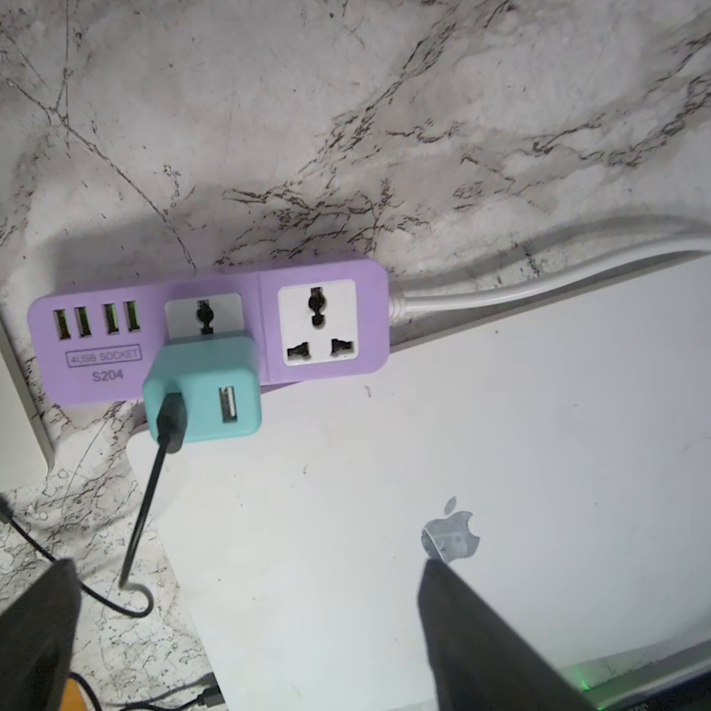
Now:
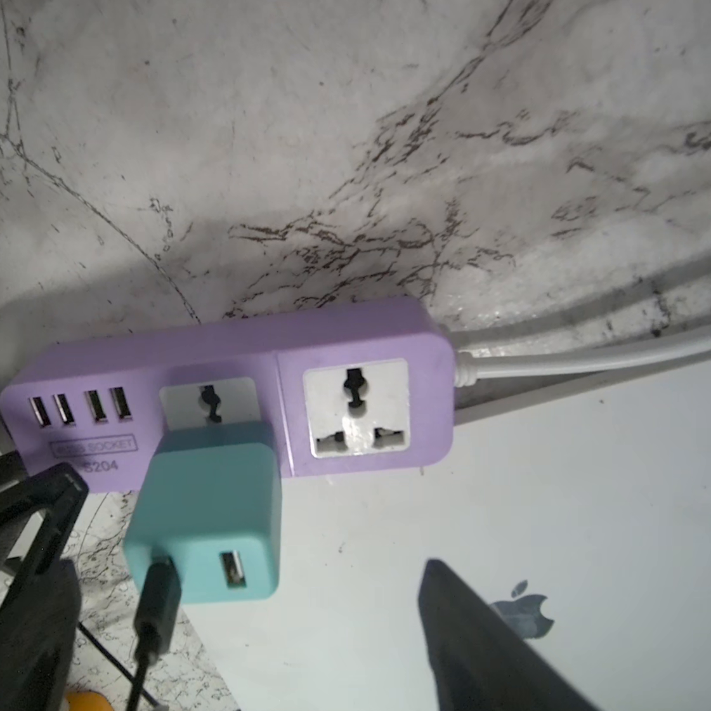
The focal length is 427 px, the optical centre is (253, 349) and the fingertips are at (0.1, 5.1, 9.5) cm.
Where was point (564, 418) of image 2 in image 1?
[470, 345]
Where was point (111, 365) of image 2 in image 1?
[125, 284]
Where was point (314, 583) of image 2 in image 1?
[282, 501]
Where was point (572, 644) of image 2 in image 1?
[497, 562]
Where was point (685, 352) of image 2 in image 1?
[549, 292]
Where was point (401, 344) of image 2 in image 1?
[350, 267]
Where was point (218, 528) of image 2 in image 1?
[218, 367]
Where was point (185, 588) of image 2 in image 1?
[190, 421]
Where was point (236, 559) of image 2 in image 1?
[231, 394]
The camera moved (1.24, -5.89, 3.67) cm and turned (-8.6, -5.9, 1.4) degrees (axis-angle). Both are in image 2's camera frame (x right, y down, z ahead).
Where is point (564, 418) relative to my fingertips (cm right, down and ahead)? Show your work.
Match in image 1: (470, 345)
Lens distortion: small
With the camera's turn undone = (470, 345) rotated by (8.6, 5.9, -1.4) degrees = (531, 272)
Parallax in y = 272 - 418 = -146 px
Pixels from centre = 272 - 349 = -77 px
Depth = (focal length * move down - pixels from centre * move ahead) / parallax = (427 * (-5.89) - (-77) * 3.67) / (-146) = (-2515.03 - (-282.59)) / (-146) = -2232.44 / (-146) = 15.3 cm
Right of the camera ≈ 11.2 cm
Down from the camera ≈ 2.3 cm
From the fingertips = (right, down, depth) - fingertips = (11.2, 2.3, 15.3) - (0.1, 5.1, 9.5) = (11.1, -2.8, 5.8) cm
Between the fingers? no
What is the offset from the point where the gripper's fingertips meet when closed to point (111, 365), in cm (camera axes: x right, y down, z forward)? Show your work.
Match in image 1: (125, 284)
Lens distortion: small
With the camera's turn undone = (125, 284) rotated by (8.6, 5.9, -1.4) degrees = (166, 222)
Parallax in y = 222 - 365 = -143 px
Pixels from centre = 222 - 349 = -127 px
Depth = (focal length * move down - pixels from centre * move ahead) / parallax = (427 * (-5.89) - (-127) * 3.67) / (-143) = (-2515.03 - (-466.09)) / (-143) = -2048.94 / (-143) = 14.3 cm
Right of the camera = (x - centre x) * depth / focal length = (111 - 253) * 14.3 / 427 = -4.8 cm
Down from the camera = (y - centre y) * depth / focal length = (365 - 349) * 14.3 / 427 = 0.5 cm
From the fingertips = (right, down, depth) - fingertips = (-4.8, 0.5, 14.3) - (0.1, 5.1, 9.5) = (-4.9, -4.6, 4.8) cm
Between the fingers? no
